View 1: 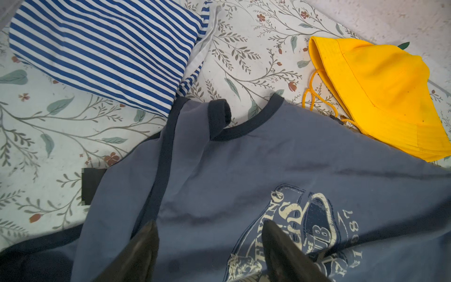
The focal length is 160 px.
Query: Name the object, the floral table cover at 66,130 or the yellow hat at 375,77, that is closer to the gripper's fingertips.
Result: the floral table cover
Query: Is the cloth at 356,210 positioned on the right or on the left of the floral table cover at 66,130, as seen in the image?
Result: right
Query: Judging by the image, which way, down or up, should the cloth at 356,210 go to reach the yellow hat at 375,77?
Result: up
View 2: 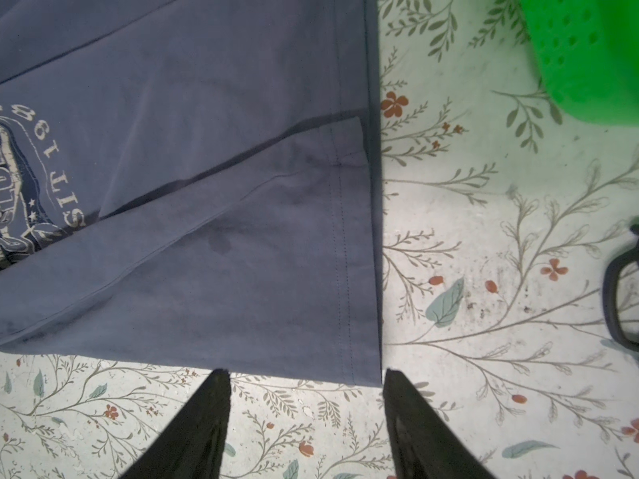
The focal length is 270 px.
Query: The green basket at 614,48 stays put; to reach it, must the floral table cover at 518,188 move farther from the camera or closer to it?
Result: closer
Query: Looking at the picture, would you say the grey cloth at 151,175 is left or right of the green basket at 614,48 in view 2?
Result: left
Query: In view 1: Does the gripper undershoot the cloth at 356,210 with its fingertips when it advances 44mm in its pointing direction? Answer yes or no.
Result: yes
